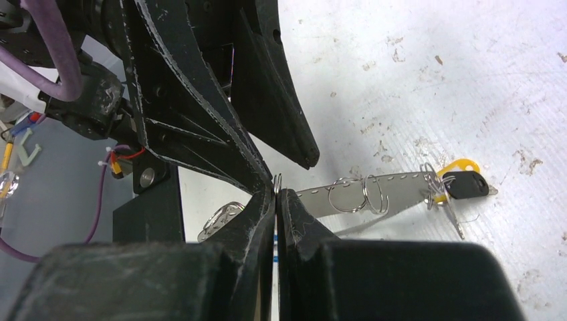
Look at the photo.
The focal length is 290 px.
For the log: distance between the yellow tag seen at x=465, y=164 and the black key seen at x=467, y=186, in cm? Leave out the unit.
2.7
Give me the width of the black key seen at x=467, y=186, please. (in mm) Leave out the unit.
21
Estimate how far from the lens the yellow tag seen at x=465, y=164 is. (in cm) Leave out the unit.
24.2
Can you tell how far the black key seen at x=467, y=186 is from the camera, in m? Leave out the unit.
0.224
